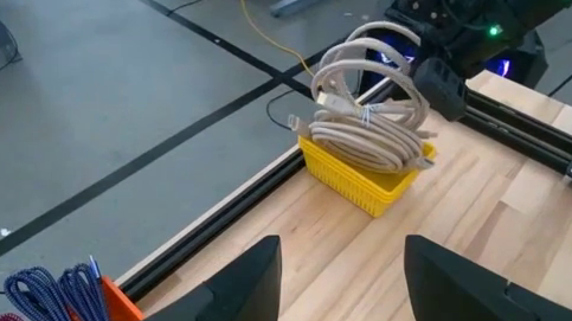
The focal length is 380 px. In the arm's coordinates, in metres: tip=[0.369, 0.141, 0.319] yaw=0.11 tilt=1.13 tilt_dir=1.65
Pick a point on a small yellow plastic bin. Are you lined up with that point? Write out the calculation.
Small yellow plastic bin: at (366, 179)
Spot straight below the gripper: below the image
Offset right in the image ≈ 0.072 m
Offset up in the image ≈ 0.278 m
Image right, in the arm's axes = (cos(yaw), sin(yaw)) = (cos(0.11), sin(0.11)) = (0.994, 0.110)
Image up, in the arm's axes = (-sin(yaw), cos(yaw)) = (-0.110, 0.994)
Move = offset right * image right + offset up * image up = 0.072 * (0.994, 0.110) + 0.278 * (-0.110, 0.994) = (0.041, 0.284) m
Goal = tip + move = (0.369, 0.141) + (0.041, 0.284) = (0.410, 0.425) m
Length of the move = sqrt(0.041^2 + 0.284^2) = 0.287 m
Lined up (within 0.02 m)? 0.287 >= 0.02, so no
